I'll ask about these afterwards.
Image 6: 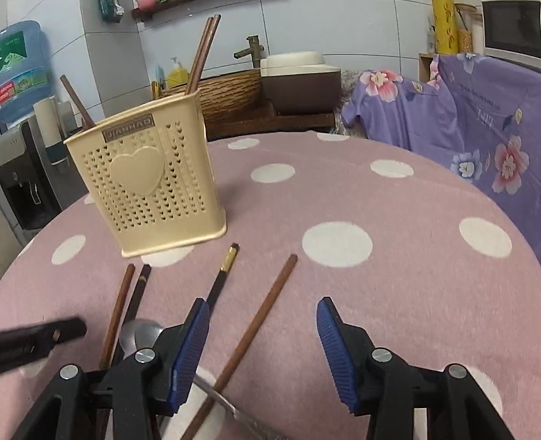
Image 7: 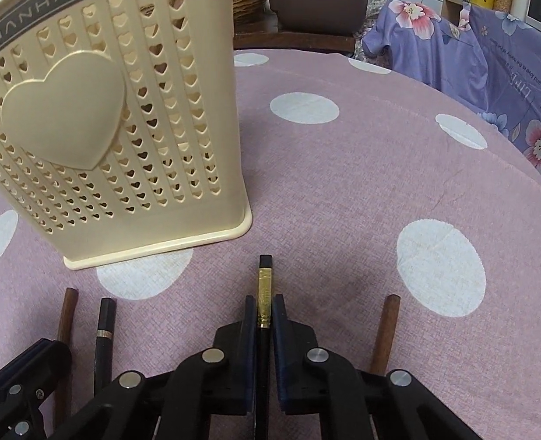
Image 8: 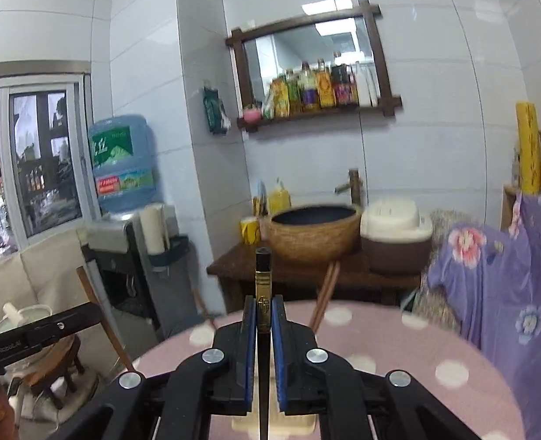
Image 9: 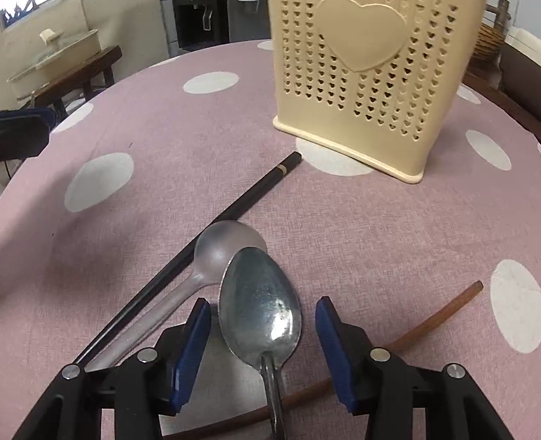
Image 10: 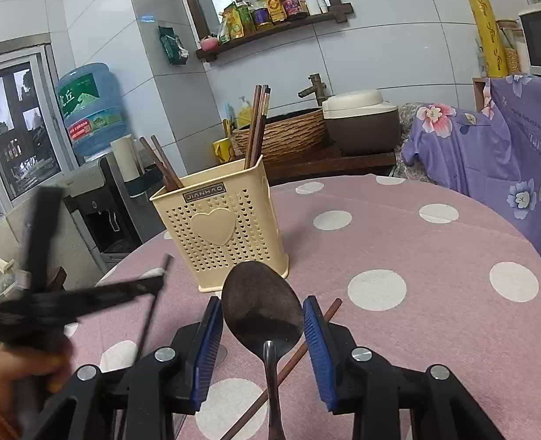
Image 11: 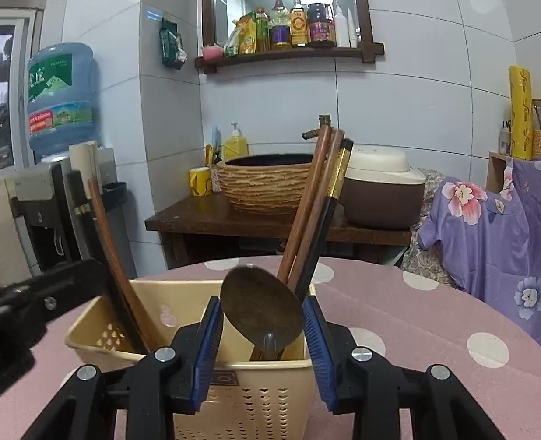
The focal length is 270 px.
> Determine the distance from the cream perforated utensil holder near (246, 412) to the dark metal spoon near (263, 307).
Around 6.5 cm.
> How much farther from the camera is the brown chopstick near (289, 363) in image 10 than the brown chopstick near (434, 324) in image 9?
11.0 cm.
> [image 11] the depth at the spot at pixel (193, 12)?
Around 91.9 cm.
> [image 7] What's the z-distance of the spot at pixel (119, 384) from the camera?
Around 5.7 cm.
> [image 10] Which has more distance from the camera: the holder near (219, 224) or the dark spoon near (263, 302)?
The holder.
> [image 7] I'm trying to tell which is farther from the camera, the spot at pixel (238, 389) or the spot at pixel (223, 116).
The spot at pixel (223, 116).
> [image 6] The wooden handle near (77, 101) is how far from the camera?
Around 22.5 cm.
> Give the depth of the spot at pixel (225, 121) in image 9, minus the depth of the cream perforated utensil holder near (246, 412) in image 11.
11.3 cm.
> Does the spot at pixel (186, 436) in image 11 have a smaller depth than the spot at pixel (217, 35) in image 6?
Yes.
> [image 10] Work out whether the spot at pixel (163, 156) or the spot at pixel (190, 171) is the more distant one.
The spot at pixel (190, 171).
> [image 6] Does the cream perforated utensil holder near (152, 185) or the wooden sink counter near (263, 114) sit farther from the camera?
The wooden sink counter.
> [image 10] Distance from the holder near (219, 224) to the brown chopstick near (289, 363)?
Around 17.6 cm.
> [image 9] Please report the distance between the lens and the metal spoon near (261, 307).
Around 11.5 cm.
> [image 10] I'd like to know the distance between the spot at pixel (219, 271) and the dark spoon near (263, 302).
Around 24.4 cm.
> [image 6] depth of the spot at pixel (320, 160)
Around 43.0 cm.
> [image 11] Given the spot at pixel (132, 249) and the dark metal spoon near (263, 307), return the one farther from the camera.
The spot at pixel (132, 249).
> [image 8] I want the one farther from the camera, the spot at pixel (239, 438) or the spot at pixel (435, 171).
The spot at pixel (435, 171).
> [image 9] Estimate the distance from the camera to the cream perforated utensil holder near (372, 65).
Around 13.8 cm.
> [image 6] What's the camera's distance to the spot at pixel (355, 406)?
Around 6.1 cm.
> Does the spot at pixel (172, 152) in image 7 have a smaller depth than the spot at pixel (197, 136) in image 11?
Yes.
